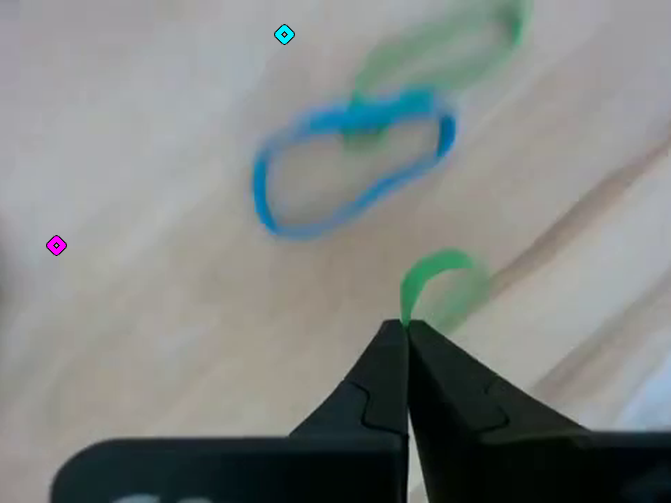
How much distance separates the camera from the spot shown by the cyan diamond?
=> 14.7cm
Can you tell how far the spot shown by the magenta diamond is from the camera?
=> 15.2cm
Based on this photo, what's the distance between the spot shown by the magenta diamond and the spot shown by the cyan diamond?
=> 10.1cm
